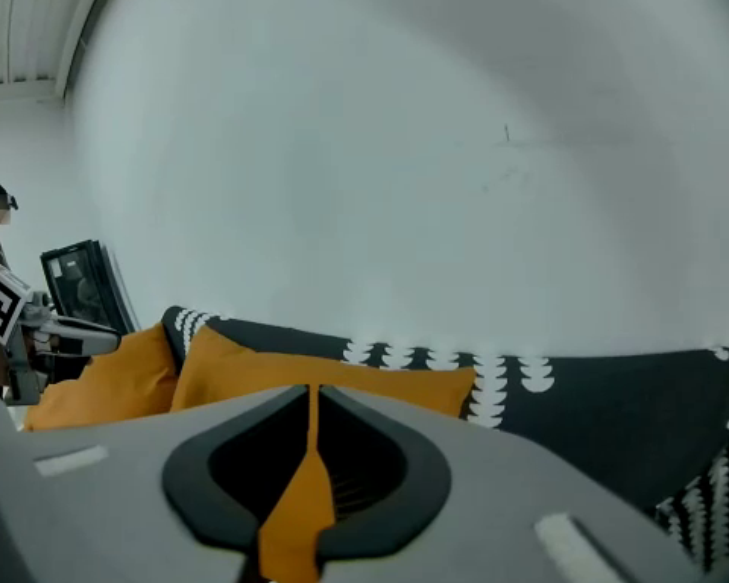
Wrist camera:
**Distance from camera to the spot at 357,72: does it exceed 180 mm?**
Yep

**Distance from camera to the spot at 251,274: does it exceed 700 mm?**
Nope

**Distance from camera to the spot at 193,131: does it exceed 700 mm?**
Nope

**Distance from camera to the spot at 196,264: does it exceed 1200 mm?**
Nope

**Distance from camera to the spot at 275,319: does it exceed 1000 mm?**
Nope

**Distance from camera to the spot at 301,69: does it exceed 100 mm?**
Yep

